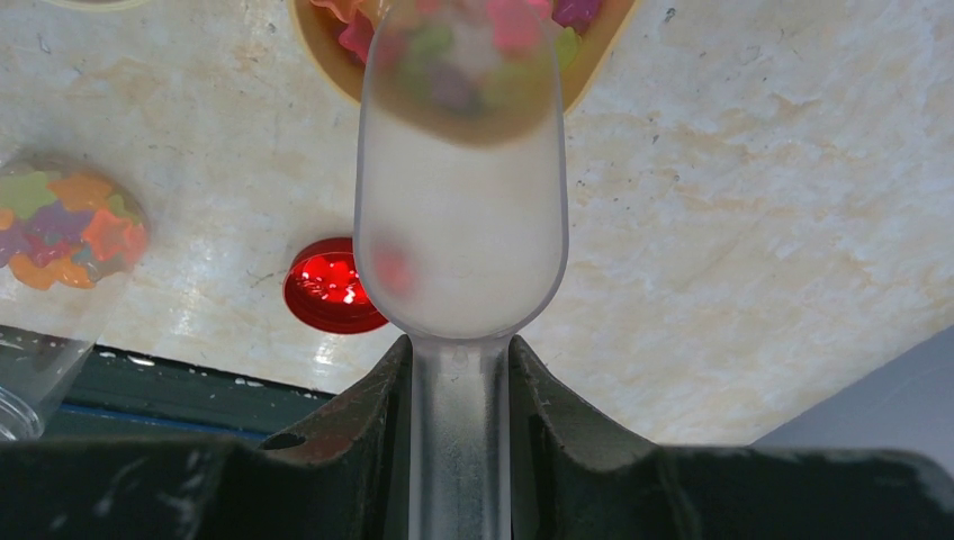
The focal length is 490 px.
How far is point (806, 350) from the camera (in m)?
0.384
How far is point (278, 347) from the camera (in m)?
0.308
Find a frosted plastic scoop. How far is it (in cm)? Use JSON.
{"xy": [461, 162], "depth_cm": 12.4}
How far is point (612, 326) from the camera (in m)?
0.333
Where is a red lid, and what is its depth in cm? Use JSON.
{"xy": [326, 297], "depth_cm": 27.6}
